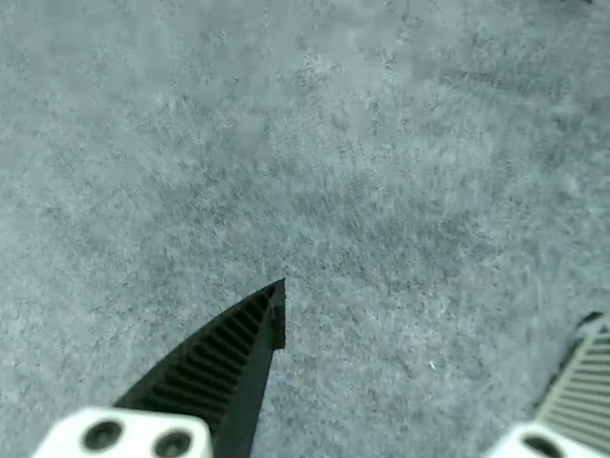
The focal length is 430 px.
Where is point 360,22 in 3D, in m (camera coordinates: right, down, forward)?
(0.026, -0.094, 0.197)

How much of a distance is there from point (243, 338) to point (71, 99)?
0.645ft

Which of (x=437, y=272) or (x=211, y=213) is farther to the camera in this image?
(x=211, y=213)

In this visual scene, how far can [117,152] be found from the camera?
0.719 feet

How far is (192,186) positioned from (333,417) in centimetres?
11.8

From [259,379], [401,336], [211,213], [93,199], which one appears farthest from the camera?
[93,199]

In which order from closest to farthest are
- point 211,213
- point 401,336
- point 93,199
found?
point 401,336 < point 211,213 < point 93,199

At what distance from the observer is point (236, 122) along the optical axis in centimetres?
20.3

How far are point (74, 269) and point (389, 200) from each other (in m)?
0.154

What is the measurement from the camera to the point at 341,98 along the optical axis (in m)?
0.190

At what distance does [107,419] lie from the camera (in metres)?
0.074

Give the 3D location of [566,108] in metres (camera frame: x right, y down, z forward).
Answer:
(0.099, -0.046, 0.163)

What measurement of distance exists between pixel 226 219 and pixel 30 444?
136mm

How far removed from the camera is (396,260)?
0.168 meters

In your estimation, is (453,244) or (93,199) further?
(93,199)

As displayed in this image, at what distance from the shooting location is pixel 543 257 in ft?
0.500

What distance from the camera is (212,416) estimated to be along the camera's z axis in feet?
0.272

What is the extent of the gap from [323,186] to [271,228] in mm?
29

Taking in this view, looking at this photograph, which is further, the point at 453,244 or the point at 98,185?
the point at 98,185

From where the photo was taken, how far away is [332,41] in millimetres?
199

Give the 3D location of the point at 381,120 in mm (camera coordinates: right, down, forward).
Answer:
(33, -46, 183)

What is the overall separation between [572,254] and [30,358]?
236 mm

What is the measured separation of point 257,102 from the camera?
202 millimetres
